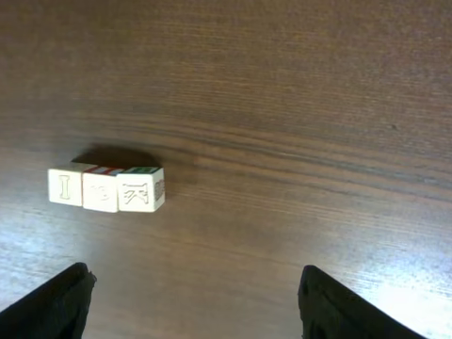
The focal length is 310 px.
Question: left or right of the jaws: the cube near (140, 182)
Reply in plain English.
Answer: The cube near (140, 182) is positioned to the gripper's left.

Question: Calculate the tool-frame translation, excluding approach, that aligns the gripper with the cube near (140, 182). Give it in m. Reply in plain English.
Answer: The alignment correction needed for the cube near (140, 182) in the gripper's own frame is 0.04m to the left and 0.04m down.

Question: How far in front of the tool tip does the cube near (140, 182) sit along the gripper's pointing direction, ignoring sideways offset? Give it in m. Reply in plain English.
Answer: For the fingertips to be even with the cube near (140, 182), the arm must advance 0.14m.

